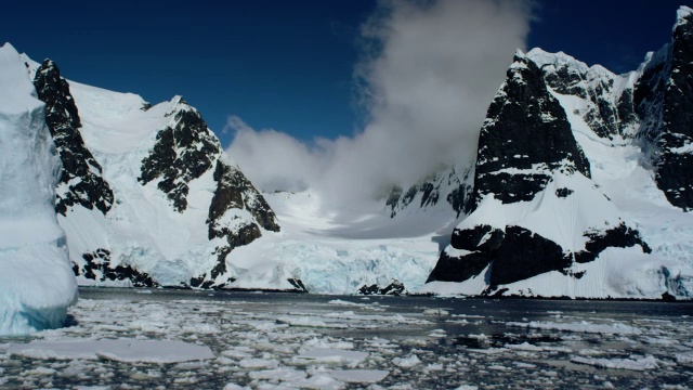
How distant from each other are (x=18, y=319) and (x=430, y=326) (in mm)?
27900

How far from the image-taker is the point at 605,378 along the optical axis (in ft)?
67.5

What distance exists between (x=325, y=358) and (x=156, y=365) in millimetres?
6563

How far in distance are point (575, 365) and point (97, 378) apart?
59.6ft

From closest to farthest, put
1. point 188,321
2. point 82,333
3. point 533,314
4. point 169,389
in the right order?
point 169,389 < point 82,333 < point 188,321 < point 533,314

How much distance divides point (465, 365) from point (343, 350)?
578 centimetres

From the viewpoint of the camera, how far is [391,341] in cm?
3148

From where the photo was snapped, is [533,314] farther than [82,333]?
Yes

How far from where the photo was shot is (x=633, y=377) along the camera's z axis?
21016 millimetres

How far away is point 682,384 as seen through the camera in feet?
65.2

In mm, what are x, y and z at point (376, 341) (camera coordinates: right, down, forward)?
(1615, 7958, 31156)

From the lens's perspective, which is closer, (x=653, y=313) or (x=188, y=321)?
(x=188, y=321)

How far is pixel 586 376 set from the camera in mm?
21031

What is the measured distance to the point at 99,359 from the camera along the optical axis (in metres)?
21.7

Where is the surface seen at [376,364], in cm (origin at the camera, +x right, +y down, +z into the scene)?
(118, 673, 2283)

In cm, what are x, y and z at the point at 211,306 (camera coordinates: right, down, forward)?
(-1627, 1339, 6931)

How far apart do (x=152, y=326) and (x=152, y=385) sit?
18.3m

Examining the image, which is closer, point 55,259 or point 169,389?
point 169,389

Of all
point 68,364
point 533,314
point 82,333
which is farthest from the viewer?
point 533,314

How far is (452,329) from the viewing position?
41.0 meters

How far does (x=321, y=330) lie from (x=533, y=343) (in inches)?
519

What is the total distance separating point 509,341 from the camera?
109ft

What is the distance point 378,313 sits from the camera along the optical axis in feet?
198
